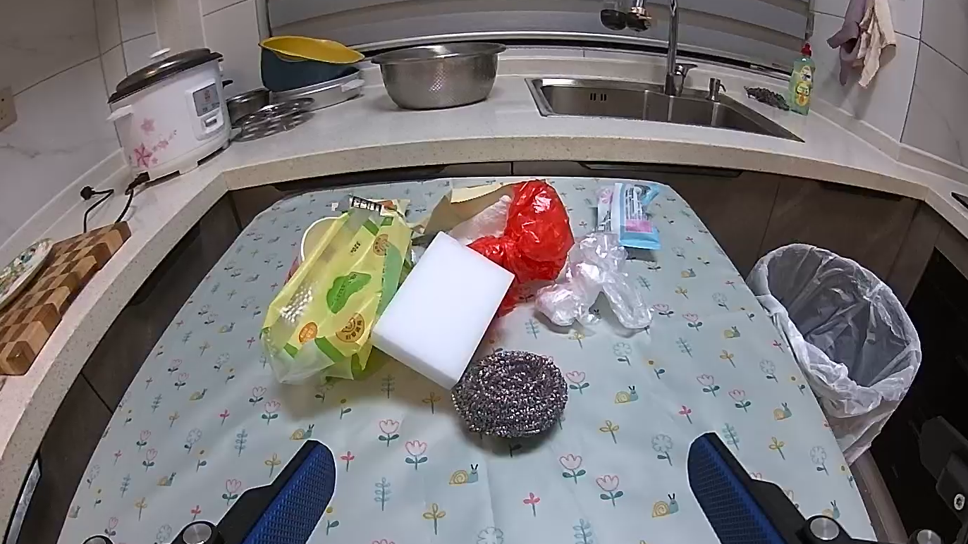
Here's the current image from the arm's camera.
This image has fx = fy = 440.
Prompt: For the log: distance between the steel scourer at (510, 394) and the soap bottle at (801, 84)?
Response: 125.0 cm

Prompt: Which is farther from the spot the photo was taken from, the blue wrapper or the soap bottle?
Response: the soap bottle

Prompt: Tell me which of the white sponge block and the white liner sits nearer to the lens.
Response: the white sponge block

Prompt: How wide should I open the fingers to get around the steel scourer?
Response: 7.7 cm

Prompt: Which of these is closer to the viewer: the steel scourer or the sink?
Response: the steel scourer

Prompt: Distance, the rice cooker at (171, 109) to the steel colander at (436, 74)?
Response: 50.4 cm

